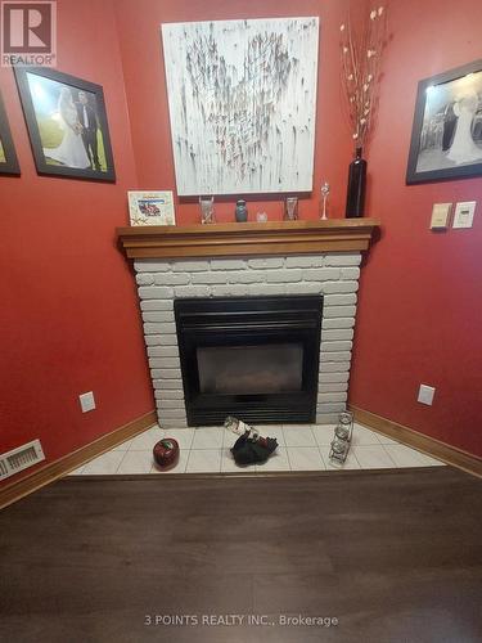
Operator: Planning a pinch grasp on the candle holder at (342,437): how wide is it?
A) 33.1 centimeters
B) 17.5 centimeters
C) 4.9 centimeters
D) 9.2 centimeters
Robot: D)
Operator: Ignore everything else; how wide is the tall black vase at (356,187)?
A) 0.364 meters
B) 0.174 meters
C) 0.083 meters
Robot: C)
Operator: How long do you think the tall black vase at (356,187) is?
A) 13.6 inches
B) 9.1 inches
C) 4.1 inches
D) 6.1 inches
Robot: A)
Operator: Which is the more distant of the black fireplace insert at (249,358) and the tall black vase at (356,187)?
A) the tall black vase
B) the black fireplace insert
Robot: B)
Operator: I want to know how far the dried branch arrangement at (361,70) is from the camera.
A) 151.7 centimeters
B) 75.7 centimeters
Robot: A)
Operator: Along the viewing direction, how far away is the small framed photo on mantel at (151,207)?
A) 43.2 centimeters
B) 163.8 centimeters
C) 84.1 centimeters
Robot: B)
